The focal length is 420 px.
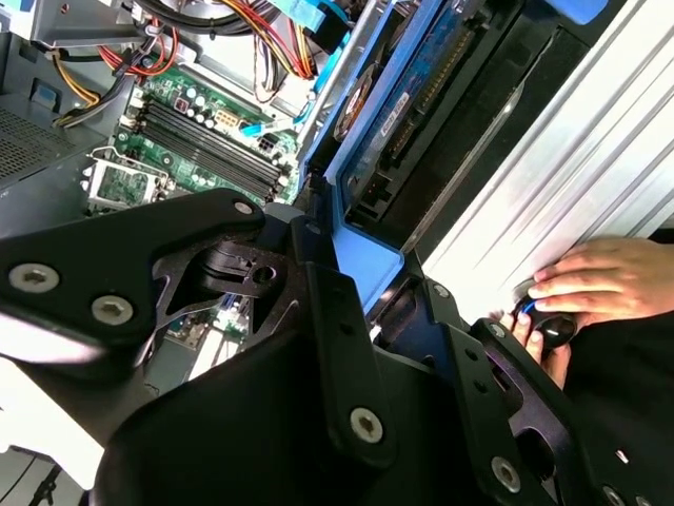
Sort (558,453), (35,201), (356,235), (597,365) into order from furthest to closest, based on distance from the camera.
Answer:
(597,365)
(35,201)
(356,235)
(558,453)

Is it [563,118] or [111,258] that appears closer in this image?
[111,258]

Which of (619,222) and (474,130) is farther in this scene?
(619,222)

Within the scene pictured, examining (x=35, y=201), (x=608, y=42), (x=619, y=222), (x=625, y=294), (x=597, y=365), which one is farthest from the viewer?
(x=597, y=365)

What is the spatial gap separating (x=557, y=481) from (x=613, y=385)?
545 mm

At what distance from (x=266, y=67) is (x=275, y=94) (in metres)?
0.026

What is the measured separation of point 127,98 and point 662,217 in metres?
0.537

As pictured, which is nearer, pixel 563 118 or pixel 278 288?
pixel 278 288

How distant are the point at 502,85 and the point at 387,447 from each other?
0.102 m

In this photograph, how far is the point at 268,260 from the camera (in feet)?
0.351

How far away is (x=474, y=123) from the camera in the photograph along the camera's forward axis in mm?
124

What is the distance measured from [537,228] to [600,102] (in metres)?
0.130

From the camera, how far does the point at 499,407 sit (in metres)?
0.083

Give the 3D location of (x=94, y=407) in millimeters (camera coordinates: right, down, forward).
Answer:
(-36, 23, 61)

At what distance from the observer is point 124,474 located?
0.164ft

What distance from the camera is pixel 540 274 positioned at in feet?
1.477

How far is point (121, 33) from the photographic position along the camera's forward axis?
0.299 meters

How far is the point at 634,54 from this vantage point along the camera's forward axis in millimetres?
355

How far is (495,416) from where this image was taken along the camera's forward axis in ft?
0.263

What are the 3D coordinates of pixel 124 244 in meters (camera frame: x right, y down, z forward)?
(-0.039, -0.001, 0.077)

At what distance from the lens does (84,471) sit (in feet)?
0.202

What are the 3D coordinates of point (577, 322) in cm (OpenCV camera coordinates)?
(25.5, 7.5, 43.5)

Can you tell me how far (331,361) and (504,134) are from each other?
0.630 feet
